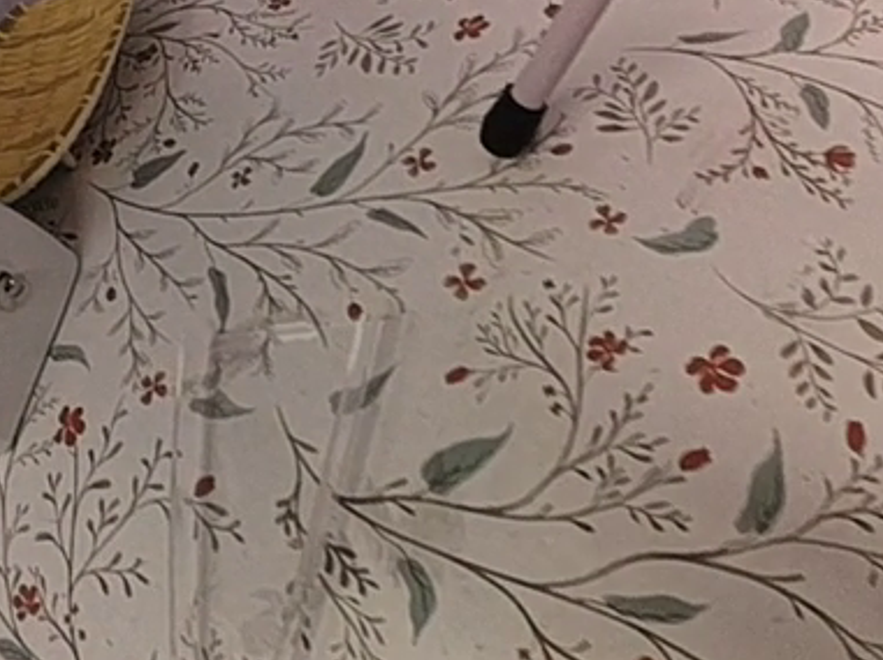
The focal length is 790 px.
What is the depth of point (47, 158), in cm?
35.6
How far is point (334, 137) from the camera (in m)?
0.337
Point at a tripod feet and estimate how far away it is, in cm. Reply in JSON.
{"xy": [508, 133], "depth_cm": 28.2}
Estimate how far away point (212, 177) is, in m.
0.356
